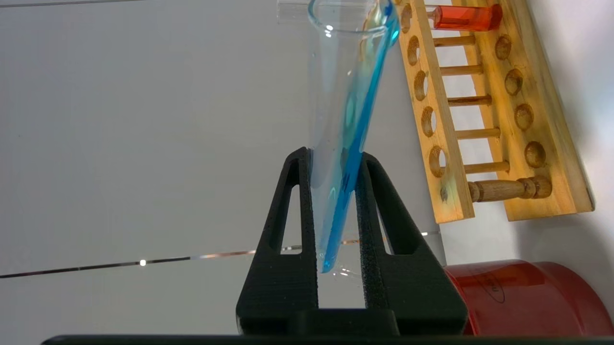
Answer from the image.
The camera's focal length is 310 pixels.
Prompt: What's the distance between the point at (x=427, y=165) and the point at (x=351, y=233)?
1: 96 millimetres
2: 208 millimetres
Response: 2

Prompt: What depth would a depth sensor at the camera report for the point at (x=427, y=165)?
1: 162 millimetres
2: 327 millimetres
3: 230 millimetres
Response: 3

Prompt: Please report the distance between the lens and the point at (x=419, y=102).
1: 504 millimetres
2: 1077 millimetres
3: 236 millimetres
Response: 3

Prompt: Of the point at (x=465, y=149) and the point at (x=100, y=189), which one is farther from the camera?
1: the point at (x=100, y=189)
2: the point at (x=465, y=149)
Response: 1

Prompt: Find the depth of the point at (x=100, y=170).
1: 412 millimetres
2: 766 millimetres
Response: 1

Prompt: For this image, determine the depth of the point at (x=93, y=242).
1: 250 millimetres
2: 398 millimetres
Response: 2

